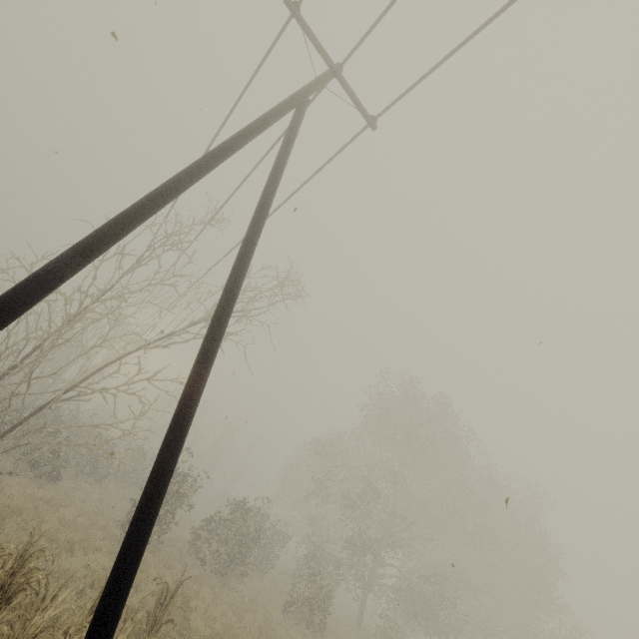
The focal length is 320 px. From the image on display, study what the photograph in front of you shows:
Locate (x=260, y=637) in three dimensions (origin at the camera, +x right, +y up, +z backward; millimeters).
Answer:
(-2257, -12084, -12141)

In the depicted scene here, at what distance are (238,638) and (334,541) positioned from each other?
644 inches

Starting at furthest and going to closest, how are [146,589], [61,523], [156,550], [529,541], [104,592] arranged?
1. [529,541]
2. [156,550]
3. [61,523]
4. [146,589]
5. [104,592]

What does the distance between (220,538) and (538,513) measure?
91.8ft

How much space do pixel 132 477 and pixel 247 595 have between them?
13.6 metres

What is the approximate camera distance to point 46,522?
439 inches

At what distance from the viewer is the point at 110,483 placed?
23.0 metres

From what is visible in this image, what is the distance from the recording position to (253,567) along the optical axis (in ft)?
73.3

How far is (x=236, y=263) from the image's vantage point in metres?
4.81

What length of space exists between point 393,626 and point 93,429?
2362 cm

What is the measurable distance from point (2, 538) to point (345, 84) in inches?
566

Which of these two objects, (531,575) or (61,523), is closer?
(61,523)

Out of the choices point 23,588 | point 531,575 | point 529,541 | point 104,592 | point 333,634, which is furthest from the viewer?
point 529,541

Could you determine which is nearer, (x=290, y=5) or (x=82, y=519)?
(x=290, y=5)

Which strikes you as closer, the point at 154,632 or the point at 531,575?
the point at 154,632

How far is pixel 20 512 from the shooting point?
36.5 ft

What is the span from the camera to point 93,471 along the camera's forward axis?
20125mm

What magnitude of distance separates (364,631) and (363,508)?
7516mm

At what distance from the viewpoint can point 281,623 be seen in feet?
48.5

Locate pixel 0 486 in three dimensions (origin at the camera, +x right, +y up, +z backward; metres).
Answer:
(-12.00, -6.29, -12.02)

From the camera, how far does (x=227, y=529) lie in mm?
17688

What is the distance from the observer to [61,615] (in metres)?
6.96
